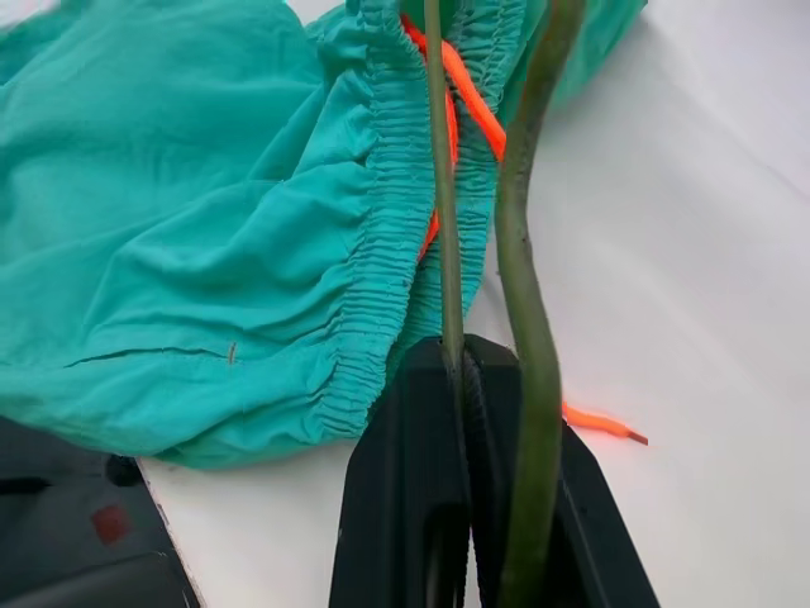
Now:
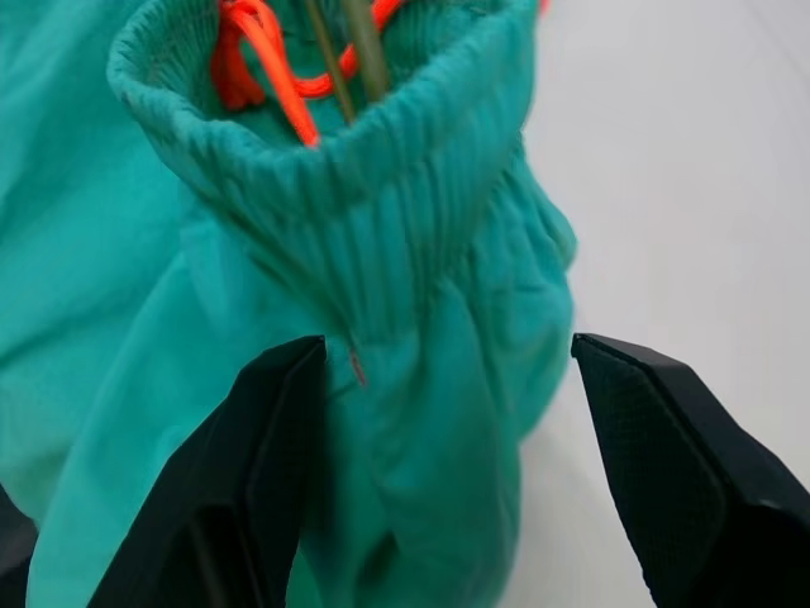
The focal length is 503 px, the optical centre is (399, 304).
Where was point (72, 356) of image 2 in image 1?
[193, 392]
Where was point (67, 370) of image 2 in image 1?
[188, 402]
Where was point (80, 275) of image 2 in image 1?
[203, 333]
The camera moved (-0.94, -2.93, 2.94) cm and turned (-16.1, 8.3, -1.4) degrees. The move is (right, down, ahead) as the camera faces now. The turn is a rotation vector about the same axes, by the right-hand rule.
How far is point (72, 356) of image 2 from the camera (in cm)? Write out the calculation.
Match in image 1: (193, 392)
Lens distortion: small
With the camera's turn undone = (193, 392) rotated by (16.1, -8.3, 1.4) degrees = (103, 244)
Parallax in y = 244 − 356 = -112 px
Pixels from centre = 244 − 304 = -60 px
Depth = (focal length × move down − pixels from centre × move ahead) ÷ parallax = (503 × (-2.93) − (-60) × 2.94) ÷ (-112) = (-1473.79 − (-176.4)) ÷ (-112) = -1297.39 ÷ (-112) = 11.6 cm
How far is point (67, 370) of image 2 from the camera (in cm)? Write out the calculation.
Match in image 1: (188, 402)
Lens distortion: small
With the camera's turn undone = (188, 402) rotated by (16.1, -8.3, 1.4) degrees = (99, 255)
Parallax in y = 255 − 370 = -115 px
Pixels from centre = 255 − 304 = -49 px
Depth = (focal length × move down − pixels from centre × move ahead) ÷ parallax = (503 × (-2.93) − (-49) × 2.94) ÷ (-115) = (-1473.79 − (-144.06)) ÷ (-115) = -1329.73 ÷ (-115) = 11.6 cm
